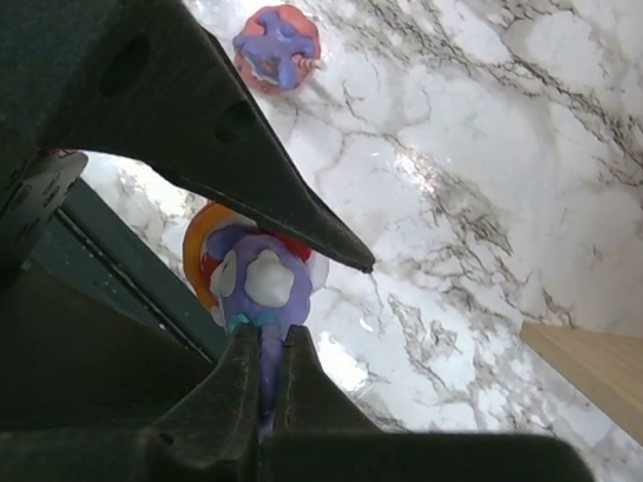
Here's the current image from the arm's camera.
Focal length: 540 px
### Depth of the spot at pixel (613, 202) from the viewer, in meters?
The camera is 0.428 m from the spot at pixel (613, 202).

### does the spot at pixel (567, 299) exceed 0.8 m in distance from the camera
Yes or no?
no

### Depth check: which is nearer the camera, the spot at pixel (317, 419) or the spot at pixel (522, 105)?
Looks like the spot at pixel (317, 419).

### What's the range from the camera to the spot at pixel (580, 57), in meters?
It's about 0.412 m away.

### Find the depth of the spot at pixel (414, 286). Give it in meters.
0.437 m.

